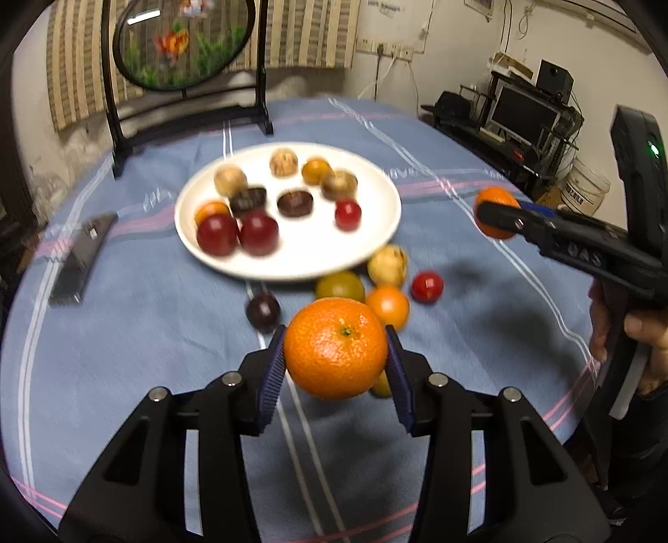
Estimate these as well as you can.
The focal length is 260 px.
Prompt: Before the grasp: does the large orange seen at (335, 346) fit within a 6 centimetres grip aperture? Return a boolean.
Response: True

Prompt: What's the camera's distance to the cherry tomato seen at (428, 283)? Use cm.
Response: 21.4 centimetres

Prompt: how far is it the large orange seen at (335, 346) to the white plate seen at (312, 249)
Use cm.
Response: 16.9 centimetres

